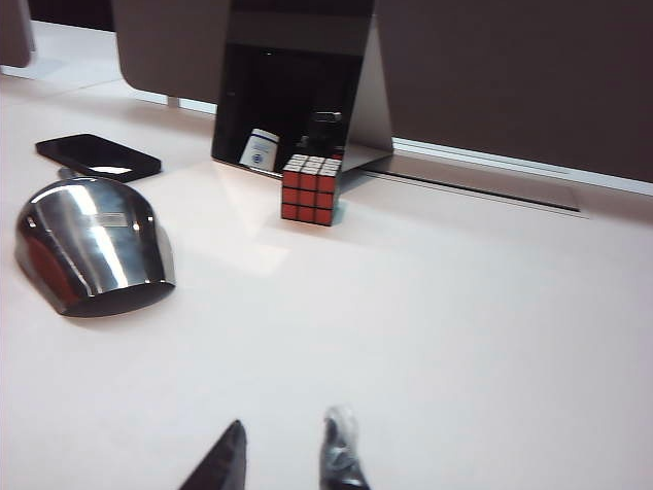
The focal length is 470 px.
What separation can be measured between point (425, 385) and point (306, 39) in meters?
0.440

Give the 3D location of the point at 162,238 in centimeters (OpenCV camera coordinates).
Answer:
(-14.8, -0.6, 42.5)

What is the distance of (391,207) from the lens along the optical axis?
579mm

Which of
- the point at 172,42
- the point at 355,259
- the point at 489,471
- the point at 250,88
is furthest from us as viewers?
the point at 172,42

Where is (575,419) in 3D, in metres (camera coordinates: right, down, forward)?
(0.164, 0.115, 0.309)

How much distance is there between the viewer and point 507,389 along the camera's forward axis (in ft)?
1.067

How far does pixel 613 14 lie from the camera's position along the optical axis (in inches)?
24.44

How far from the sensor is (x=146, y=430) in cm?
26.9

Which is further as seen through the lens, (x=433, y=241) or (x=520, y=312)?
(x=433, y=241)

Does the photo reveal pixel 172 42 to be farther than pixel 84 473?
Yes

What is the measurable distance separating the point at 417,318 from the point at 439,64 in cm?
47.5

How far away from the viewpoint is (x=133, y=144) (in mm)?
674

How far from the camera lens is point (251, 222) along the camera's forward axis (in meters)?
0.505

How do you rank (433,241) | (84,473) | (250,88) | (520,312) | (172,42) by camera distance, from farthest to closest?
(172,42)
(250,88)
(433,241)
(520,312)
(84,473)

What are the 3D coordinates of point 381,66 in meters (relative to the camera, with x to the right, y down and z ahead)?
(0.072, -0.233, 0.610)

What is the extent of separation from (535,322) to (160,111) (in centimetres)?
71.3

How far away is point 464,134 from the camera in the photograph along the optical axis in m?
0.748

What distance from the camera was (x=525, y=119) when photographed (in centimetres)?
71.2

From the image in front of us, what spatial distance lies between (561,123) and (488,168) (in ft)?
0.395

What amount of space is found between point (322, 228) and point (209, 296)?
0.548 feet

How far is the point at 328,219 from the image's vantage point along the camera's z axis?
20.17 inches

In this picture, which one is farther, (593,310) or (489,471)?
(593,310)

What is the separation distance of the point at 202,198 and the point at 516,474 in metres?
0.417
